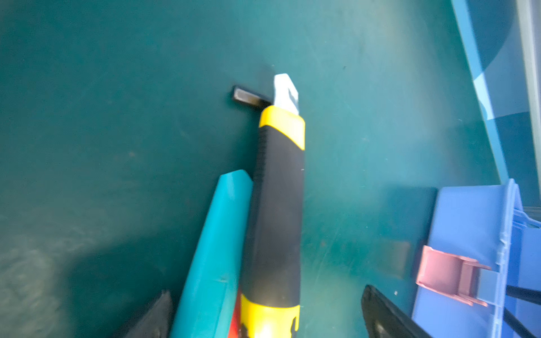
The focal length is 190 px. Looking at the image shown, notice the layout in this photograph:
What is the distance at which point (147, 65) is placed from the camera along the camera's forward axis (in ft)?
0.29

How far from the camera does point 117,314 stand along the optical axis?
0.277 feet

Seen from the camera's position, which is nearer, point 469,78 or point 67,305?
point 67,305

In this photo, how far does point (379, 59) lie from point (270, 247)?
0.21m

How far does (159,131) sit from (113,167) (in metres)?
0.02

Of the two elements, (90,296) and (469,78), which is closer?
(90,296)

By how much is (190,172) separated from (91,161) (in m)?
0.04

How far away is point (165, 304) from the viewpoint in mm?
85

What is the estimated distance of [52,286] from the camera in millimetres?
74

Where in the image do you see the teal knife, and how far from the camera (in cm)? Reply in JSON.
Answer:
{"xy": [216, 248], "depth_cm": 9.5}

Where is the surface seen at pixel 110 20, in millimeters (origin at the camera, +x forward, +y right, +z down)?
(82, -68, -65)

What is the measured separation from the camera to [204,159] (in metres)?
0.10

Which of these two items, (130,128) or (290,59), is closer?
(130,128)

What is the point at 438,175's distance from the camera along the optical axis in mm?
282

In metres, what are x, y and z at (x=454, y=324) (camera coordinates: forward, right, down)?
(0.205, 0.205, 0.146)

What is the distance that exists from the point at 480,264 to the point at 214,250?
0.28 metres

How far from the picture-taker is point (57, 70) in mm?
74

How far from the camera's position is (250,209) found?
101 mm
